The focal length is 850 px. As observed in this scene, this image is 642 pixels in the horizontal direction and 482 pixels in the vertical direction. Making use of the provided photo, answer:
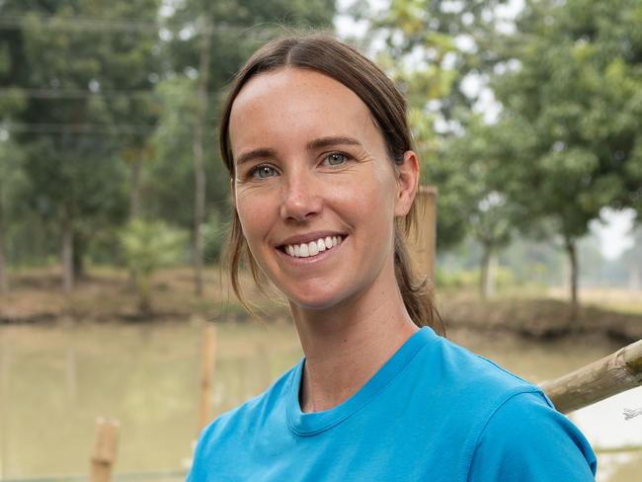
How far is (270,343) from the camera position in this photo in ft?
51.3

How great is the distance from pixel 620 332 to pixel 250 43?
10558 mm

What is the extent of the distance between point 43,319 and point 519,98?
34.2 feet

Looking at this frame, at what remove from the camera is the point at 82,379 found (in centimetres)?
1245

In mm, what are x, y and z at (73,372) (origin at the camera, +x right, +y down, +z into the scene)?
(-3779, 2014, 12930)

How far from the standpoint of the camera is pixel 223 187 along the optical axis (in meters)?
20.4

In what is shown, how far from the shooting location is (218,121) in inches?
48.4

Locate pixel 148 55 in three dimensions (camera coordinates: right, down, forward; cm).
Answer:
(-395, -425, 1941)

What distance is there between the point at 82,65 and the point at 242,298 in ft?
57.5

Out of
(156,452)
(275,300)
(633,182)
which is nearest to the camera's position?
(275,300)

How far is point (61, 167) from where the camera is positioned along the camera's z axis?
733 inches

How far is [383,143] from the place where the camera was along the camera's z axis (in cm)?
105

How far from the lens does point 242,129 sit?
1039mm

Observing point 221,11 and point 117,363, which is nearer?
point 117,363

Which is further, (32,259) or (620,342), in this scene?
(32,259)

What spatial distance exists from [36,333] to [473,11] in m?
12.6

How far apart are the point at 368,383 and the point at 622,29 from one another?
12484 millimetres

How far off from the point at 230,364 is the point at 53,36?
8.59 metres

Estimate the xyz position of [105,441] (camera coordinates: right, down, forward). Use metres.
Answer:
(-0.87, 0.81, 3.42)

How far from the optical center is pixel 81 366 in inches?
524

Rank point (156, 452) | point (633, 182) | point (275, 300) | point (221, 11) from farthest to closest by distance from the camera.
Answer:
point (221, 11) > point (633, 182) > point (156, 452) > point (275, 300)

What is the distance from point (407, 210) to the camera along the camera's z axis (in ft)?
3.73

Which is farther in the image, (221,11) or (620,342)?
(221,11)
